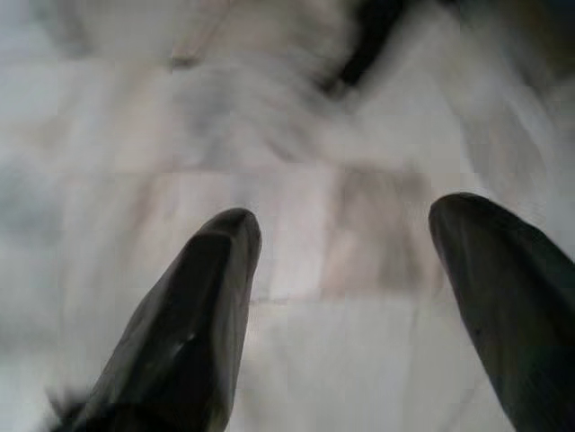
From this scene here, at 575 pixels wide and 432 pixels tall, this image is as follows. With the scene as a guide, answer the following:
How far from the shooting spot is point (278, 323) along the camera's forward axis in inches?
29.34

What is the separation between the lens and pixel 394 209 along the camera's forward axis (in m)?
0.890

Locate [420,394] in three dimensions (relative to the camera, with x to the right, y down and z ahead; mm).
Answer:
(289, 398, 794)

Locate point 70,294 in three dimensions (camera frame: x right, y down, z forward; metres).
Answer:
(-0.401, 0.152, 0.670)

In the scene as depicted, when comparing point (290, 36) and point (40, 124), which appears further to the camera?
point (290, 36)

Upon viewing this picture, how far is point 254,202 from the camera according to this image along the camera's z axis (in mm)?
801

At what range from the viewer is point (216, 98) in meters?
0.841

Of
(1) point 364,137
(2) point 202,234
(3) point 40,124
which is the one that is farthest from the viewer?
(1) point 364,137

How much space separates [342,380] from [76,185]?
2.232 feet

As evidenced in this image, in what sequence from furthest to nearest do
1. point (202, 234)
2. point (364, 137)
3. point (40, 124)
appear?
point (364, 137) → point (40, 124) → point (202, 234)

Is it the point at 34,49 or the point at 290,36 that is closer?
the point at 34,49

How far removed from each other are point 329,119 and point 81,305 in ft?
2.198

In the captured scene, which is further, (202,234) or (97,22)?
(97,22)

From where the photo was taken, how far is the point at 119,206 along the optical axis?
75.2 centimetres

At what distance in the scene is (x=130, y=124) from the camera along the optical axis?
0.789m

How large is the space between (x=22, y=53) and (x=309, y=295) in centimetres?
80.3

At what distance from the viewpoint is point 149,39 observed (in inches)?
33.05

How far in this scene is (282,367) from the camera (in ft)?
2.379

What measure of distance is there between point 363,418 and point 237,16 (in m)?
0.972

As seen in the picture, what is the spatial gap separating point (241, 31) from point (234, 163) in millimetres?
356

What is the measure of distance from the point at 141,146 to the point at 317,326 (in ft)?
1.756

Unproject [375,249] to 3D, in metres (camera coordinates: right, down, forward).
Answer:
(0.203, 0.088, 0.848)

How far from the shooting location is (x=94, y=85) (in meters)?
0.793
